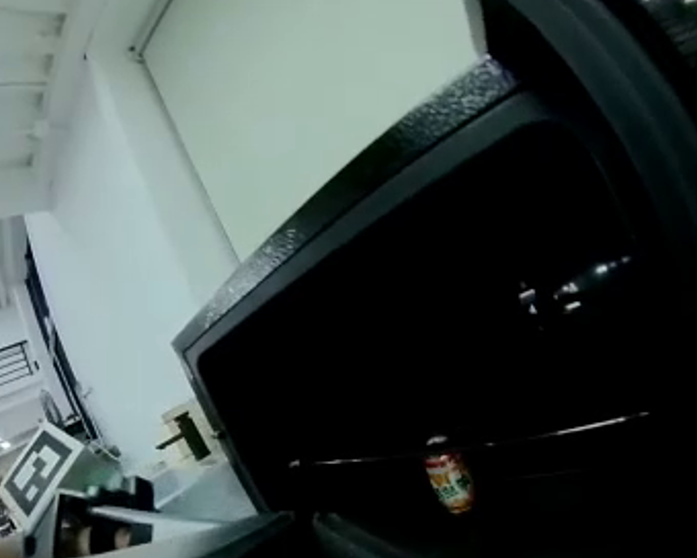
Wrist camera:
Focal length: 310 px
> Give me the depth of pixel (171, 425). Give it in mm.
860
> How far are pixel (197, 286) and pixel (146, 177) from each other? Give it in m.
0.437
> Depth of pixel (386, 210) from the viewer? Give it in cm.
13.6
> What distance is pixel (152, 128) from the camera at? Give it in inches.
40.9
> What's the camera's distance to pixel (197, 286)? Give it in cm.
89.5
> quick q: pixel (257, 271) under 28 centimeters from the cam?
Yes
